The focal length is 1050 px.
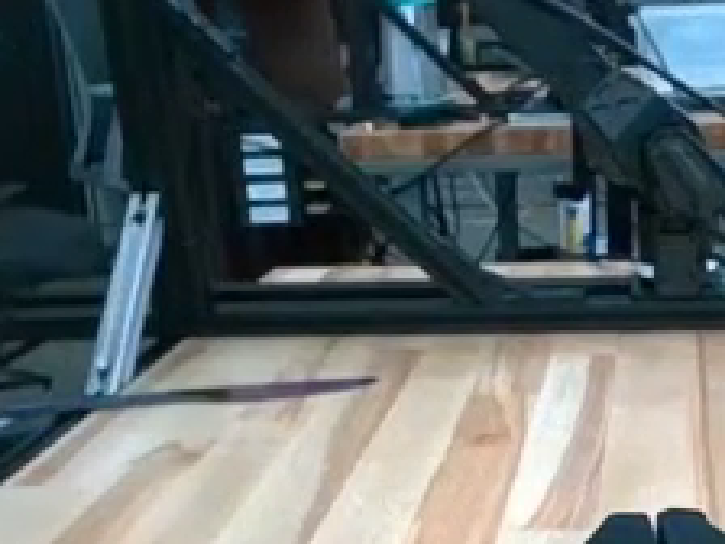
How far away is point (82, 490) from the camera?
1.910ft

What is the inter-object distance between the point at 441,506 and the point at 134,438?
213 mm

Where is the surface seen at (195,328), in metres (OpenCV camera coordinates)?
(-0.118, 0.044, 0.819)

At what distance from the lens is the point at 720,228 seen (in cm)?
70.4

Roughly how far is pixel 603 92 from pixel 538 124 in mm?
981

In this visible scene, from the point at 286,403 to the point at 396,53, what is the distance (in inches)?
53.94

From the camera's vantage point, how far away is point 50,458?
24.67 inches

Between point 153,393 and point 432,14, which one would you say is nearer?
point 153,393

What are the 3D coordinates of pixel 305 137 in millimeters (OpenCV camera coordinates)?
(-35, -93, 781)

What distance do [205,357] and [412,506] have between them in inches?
11.53

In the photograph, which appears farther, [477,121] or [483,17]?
[477,121]

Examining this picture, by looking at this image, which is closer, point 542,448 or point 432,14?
point 542,448

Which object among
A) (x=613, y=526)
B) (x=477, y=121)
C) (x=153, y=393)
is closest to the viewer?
(x=613, y=526)

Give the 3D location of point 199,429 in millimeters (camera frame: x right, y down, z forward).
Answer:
(-93, 93, 643)

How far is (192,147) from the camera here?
2.620 feet

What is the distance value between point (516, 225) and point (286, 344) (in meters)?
1.018

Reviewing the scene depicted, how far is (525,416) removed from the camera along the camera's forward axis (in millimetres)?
605

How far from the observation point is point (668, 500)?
0.482m

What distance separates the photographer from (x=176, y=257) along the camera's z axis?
80.8 centimetres

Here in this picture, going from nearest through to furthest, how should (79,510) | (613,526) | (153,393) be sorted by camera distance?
(613,526), (79,510), (153,393)

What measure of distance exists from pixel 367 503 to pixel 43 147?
331.4 cm

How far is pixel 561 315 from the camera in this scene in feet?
2.446

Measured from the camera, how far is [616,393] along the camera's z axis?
2.038 feet
